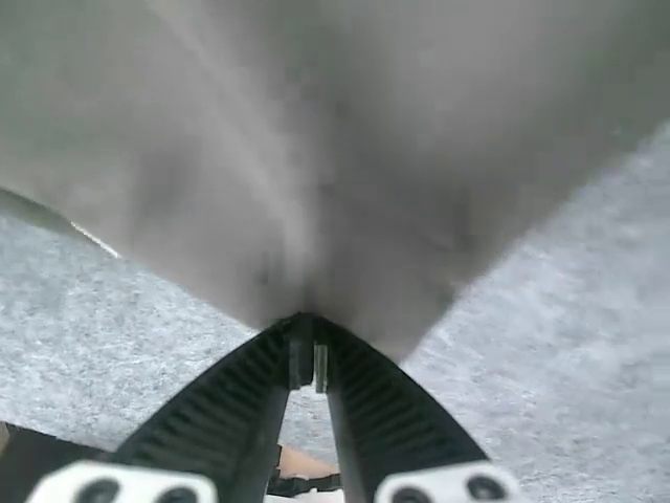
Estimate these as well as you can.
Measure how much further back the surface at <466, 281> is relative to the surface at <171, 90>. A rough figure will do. About 0.03 m.
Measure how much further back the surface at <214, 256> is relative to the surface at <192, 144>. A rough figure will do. About 0.02 m.
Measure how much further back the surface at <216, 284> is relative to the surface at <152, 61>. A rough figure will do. About 0.04 m.
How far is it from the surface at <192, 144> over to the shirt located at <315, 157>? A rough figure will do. About 0.03 m.
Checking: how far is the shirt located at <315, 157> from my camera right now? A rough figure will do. About 0.12 m.
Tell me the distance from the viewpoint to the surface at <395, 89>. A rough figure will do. About 0.11 m.
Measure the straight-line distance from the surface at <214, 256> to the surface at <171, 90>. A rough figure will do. About 0.05 m.
